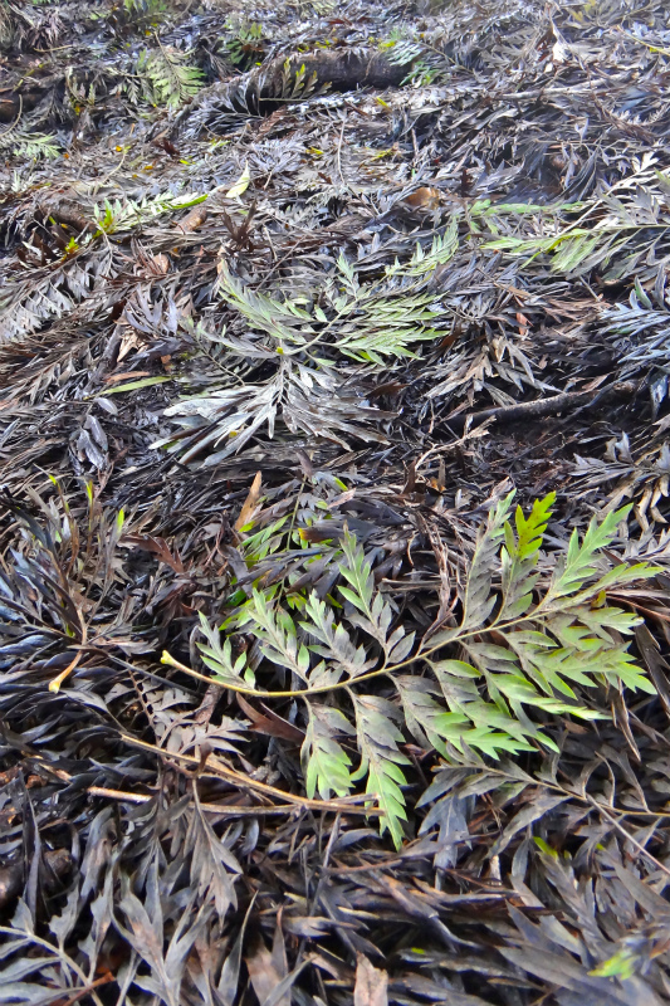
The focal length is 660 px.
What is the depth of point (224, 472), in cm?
43.5
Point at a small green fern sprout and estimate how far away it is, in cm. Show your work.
Location: (446, 667)
Opposite edges: (164, 659), (654, 572)
Apparent size = sqrt((654 - 164)^2 + (659 - 572)^2) = 498 px
Actual size ≈ 24.7 cm
Depth = focal length * actual size / apparent size = 660 * 24.7 / 498 = 32.7 cm
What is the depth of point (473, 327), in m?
0.501
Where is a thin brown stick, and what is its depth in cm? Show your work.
Location: (546, 406)
Opposite edges: (450, 424), (636, 389)
Apparent size = sqrt((636 - 450)^2 + (424 - 389)^2) = 189 px
Actual size ≈ 13.1 cm
Depth = focal length * actual size / apparent size = 660 * 13.1 / 189 = 45.7 cm
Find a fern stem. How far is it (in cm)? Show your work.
Location: (353, 679)
Opposite edges: (161, 660), (534, 619)
Apparent size = sqrt((534 - 161)^2 + (660 - 619)^2) = 375 px
Actual size ≈ 18.6 cm
Depth = focal length * actual size / apparent size = 660 * 18.6 / 375 = 32.7 cm
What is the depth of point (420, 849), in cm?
28.1
